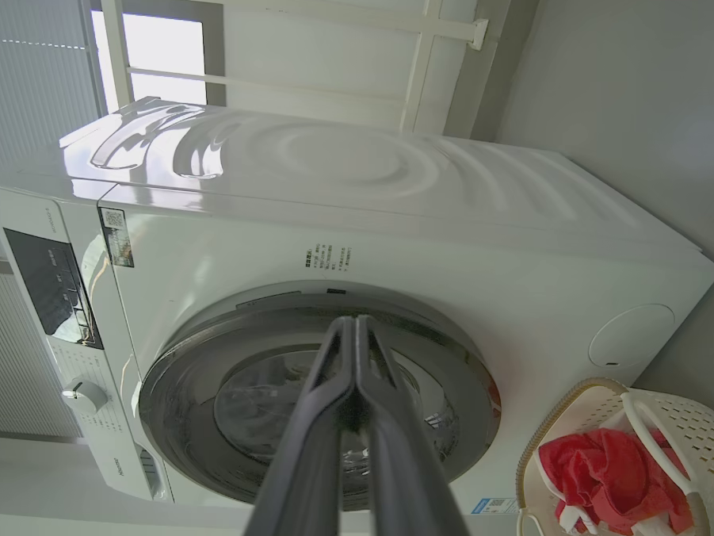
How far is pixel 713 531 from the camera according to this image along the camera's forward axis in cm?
30.8

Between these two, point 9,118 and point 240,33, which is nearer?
point 240,33

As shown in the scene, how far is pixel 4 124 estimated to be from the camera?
121.6cm

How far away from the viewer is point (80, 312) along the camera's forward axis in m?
0.415

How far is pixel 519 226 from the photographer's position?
1.422 ft

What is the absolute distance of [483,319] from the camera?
44.9 centimetres

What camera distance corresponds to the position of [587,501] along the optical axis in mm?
433

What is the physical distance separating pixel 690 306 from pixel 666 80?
315 millimetres

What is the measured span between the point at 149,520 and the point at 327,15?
6.976 feet

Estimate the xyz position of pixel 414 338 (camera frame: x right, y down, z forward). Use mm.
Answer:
(59, 74, 413)

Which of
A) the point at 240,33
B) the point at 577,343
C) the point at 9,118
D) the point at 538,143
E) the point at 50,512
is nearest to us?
the point at 577,343

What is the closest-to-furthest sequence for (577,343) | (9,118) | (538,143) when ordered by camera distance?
1. (577,343)
2. (538,143)
3. (9,118)

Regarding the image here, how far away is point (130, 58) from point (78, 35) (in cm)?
27.2

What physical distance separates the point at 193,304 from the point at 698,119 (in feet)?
2.132

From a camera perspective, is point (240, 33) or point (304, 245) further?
point (240, 33)

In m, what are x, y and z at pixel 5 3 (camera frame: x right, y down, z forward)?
(-1.031, -0.777, 1.037)

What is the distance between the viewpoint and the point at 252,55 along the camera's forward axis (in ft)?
3.382

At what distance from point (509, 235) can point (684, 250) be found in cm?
21.1

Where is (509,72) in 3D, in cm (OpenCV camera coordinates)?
(36.5, -47.0, 94.3)

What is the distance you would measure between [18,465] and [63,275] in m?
2.251

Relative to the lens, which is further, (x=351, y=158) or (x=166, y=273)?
(x=351, y=158)

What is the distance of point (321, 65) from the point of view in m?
1.054

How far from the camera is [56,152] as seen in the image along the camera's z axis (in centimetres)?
41.4
